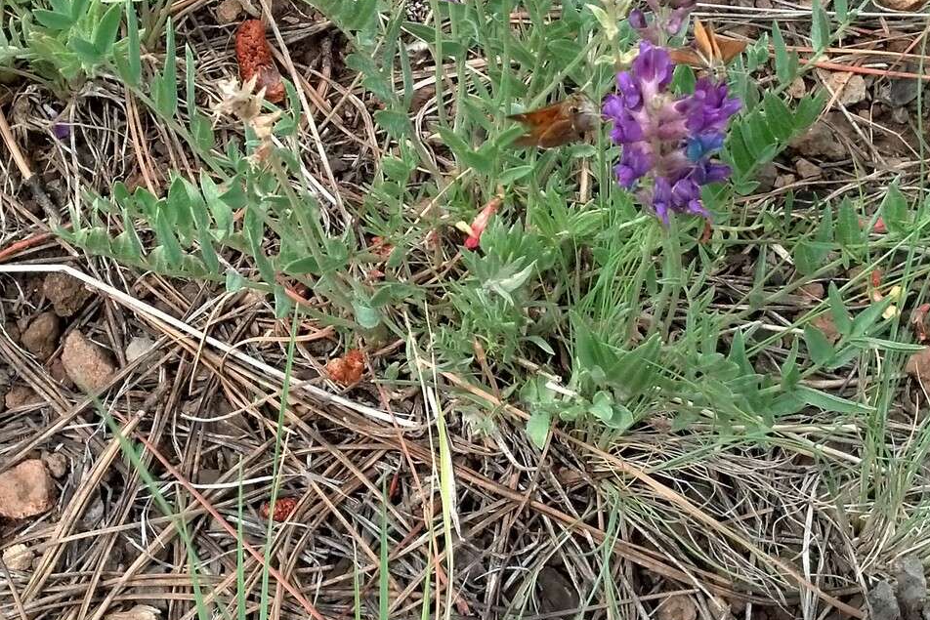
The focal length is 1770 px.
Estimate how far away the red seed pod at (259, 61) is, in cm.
50.8
